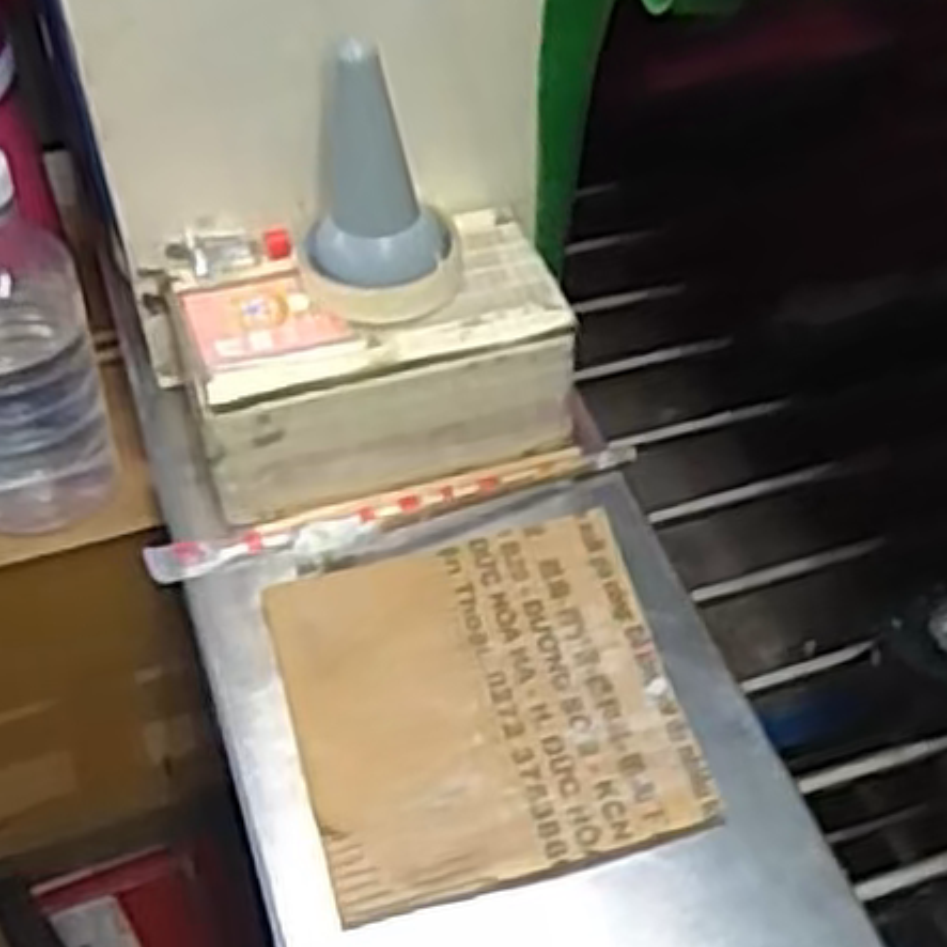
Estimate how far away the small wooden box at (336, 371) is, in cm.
78.5
